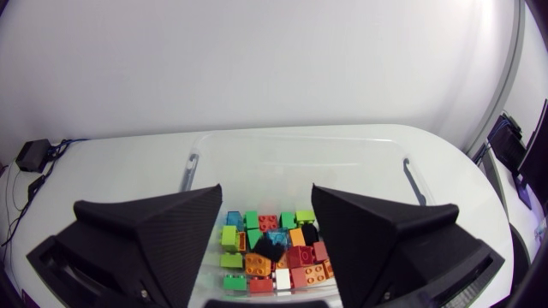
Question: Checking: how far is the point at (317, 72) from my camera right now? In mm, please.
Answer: ~447 mm

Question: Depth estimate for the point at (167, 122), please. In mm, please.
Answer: ~472 mm

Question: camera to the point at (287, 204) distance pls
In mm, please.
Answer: ~297 mm

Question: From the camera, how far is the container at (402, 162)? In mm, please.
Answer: ~221 mm

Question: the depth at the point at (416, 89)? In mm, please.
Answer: ~523 mm

